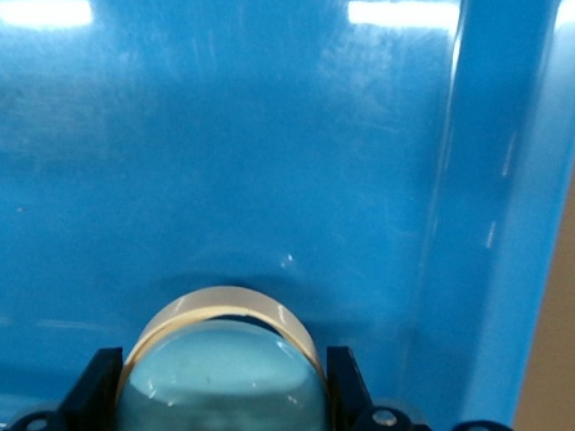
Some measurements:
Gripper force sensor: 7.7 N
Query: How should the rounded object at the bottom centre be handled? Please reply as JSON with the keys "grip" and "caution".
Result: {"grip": "hold it gently and evenly from both sides", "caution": "its smooth, glossy surface may slip, so avoid squeezing hard or moving suddenly"}
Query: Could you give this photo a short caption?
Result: Round, pale-rimmed object at a gripper
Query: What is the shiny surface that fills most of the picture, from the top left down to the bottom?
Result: A blue plastic tray or bin
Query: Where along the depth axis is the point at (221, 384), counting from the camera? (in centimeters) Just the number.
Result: 12.0
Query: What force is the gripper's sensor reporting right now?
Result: The gripper's force sensor reads 7.7 N.
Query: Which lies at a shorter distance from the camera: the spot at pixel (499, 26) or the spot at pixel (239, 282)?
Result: spot at pixel (499, 26)
